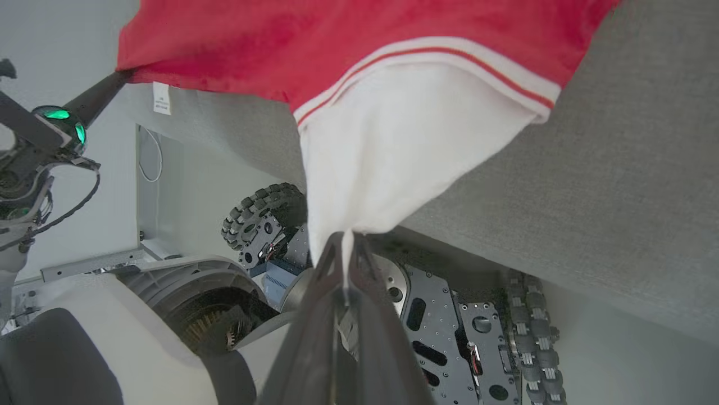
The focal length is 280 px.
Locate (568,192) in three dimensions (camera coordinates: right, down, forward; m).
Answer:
(0.110, -0.005, 0.142)

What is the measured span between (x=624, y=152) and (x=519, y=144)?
0.045m

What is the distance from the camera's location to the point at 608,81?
121 mm

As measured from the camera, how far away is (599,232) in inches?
5.49

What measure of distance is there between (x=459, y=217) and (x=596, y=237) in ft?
0.235

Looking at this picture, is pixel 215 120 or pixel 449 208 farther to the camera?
pixel 215 120

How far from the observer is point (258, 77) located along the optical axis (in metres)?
0.219

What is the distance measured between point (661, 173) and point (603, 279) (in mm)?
65

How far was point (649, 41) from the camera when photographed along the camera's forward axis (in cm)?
11.1

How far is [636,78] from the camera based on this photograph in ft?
0.380

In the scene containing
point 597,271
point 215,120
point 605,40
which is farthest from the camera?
point 215,120

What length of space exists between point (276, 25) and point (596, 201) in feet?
0.762

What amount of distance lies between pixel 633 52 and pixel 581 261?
0.106 metres

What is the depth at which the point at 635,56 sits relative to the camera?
0.114 metres

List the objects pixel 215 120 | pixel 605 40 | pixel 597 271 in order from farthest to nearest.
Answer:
pixel 215 120 → pixel 597 271 → pixel 605 40

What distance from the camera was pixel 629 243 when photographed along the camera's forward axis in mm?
134

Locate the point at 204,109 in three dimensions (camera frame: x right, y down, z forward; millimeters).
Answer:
(-174, -103, 307)

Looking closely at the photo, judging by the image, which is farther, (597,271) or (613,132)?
(597,271)

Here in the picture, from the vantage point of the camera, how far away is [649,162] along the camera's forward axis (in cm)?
12.1

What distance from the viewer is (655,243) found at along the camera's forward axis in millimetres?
128

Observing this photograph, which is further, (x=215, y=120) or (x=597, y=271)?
(x=215, y=120)

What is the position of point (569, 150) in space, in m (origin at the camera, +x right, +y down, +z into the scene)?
(0.107, -0.026, 0.136)
